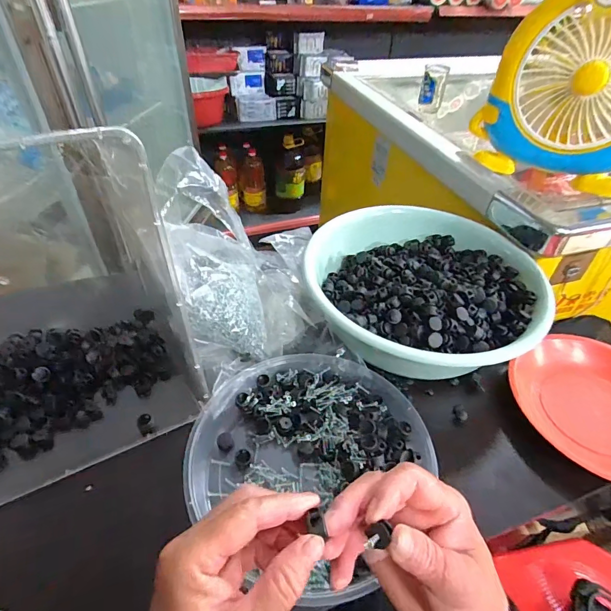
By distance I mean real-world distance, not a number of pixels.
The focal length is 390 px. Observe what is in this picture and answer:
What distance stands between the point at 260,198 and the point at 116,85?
89.9cm

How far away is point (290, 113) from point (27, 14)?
4.085 feet

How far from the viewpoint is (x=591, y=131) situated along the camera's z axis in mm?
583

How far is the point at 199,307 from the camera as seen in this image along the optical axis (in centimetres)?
42.7

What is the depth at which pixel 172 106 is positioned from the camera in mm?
1263

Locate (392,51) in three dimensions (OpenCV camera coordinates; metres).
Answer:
(0.422, -1.228, 1.879)

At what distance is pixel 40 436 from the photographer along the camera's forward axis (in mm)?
396

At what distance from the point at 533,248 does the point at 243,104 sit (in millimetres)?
1517

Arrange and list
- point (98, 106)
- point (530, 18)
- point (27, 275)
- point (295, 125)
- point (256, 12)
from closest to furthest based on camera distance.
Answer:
point (530, 18)
point (98, 106)
point (27, 275)
point (256, 12)
point (295, 125)

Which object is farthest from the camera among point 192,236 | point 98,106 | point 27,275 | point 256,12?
point 256,12

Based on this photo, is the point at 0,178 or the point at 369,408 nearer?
the point at 369,408

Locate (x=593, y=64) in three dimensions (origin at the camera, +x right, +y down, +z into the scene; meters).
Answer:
(0.397, -0.332, 0.535)

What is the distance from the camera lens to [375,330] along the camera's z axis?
0.44m

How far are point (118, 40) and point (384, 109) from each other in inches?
34.75

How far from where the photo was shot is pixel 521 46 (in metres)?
0.57

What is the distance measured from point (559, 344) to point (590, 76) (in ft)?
1.25

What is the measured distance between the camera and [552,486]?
0.41m

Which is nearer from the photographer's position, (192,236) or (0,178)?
(192,236)

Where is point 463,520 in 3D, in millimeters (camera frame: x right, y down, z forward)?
(98, 134, 241)

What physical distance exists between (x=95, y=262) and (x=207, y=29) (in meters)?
1.01

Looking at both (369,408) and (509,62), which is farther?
(509,62)

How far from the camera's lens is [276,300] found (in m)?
0.51

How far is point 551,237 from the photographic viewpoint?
512mm
